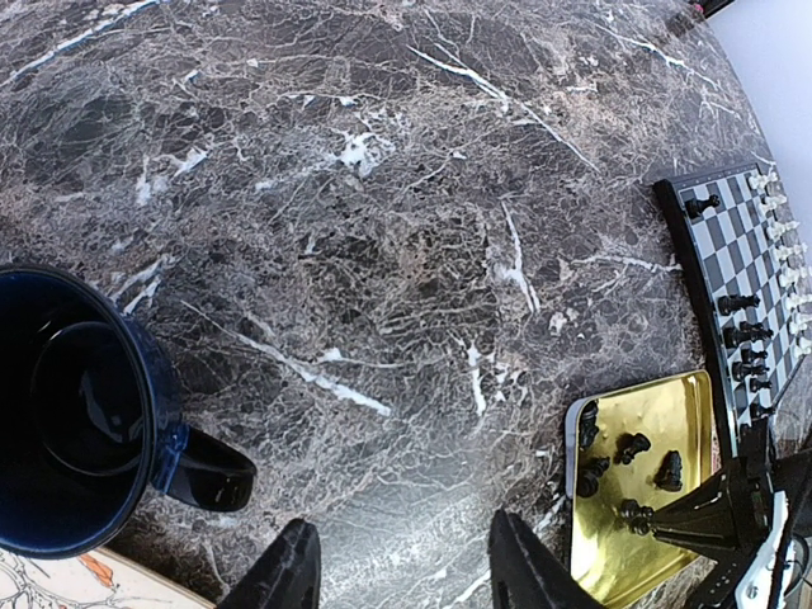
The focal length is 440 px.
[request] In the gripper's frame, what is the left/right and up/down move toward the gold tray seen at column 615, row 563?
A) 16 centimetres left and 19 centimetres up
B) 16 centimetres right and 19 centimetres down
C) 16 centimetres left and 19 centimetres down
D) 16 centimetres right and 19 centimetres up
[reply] B
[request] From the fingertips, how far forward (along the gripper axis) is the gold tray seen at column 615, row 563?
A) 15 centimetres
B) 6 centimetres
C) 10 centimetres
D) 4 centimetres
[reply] C
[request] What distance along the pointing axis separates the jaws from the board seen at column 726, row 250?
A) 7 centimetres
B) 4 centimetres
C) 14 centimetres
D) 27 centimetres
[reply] D
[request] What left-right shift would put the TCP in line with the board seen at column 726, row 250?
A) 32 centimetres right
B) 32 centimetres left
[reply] A
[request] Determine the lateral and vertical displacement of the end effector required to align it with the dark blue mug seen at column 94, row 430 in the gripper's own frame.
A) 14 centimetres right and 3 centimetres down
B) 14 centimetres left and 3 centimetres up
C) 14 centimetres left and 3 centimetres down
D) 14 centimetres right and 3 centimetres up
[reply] C
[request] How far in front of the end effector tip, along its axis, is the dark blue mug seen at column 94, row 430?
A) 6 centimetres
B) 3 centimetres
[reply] A
